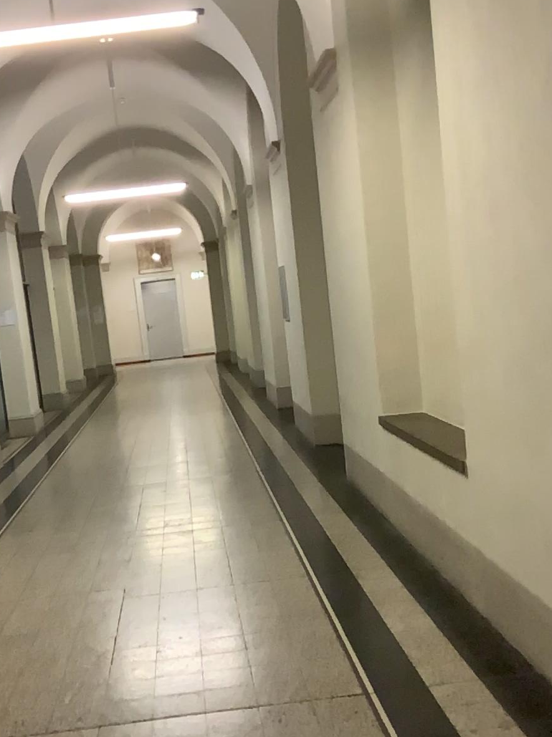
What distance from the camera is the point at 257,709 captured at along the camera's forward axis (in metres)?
3.67

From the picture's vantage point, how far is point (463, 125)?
3969mm

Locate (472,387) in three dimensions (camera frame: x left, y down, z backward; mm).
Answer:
(-820, 80, -4225)

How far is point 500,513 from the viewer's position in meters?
4.02

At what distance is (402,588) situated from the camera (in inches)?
191

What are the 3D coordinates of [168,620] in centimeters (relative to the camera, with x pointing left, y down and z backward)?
(52, 122, -475)

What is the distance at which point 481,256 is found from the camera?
12.9 feet

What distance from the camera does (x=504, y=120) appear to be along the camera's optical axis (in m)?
3.50

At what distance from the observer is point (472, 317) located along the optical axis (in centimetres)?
408

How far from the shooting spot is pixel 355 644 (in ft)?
13.9

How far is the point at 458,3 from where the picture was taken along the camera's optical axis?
12.8 feet
